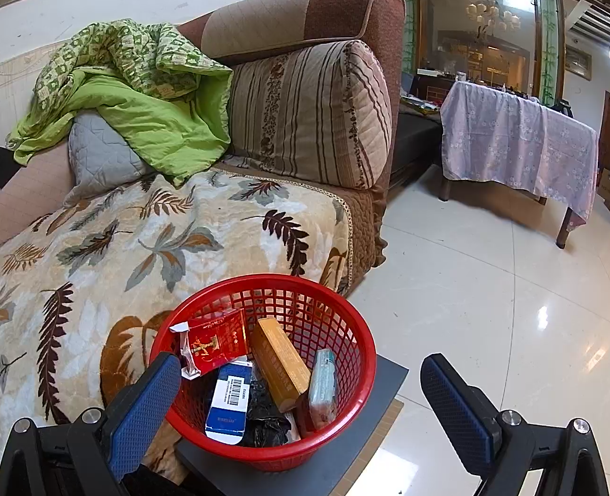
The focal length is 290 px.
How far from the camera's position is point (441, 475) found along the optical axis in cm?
44.1

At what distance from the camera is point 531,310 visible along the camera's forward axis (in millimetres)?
854

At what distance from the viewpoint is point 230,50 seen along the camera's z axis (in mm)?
704

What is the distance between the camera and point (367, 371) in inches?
8.94

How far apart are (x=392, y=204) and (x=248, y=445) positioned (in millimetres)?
1509

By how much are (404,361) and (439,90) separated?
8.770 feet

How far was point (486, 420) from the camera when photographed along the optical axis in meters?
0.058

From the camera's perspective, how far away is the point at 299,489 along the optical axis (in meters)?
0.265

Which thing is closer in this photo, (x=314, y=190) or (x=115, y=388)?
(x=115, y=388)

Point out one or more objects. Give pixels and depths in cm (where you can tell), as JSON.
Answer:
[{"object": "pale teal flat packet", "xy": [322, 386], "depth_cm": 25.6}, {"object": "long tan cardboard box", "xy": [280, 362], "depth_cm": 29.5}, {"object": "sofa", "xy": [306, 21]}, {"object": "flat dark grey board", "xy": [353, 454], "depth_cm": 30.6}, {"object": "scrunched black plastic scrap", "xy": [266, 414], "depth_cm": 25.9}, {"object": "glossy white tiled floor", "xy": [518, 322], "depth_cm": 81.1}]

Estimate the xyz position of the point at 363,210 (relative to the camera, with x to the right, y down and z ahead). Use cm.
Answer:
(12.1, -8.0, 59.6)

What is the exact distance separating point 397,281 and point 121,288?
0.903 meters

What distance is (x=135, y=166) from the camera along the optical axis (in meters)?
0.668

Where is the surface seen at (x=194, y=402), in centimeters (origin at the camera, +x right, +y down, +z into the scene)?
(-11.3, 15.6, 25.0)

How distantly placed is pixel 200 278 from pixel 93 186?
0.546m

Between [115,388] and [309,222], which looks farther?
[309,222]

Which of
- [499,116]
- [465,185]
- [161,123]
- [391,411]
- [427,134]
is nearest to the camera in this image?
[391,411]

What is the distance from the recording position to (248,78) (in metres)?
0.700
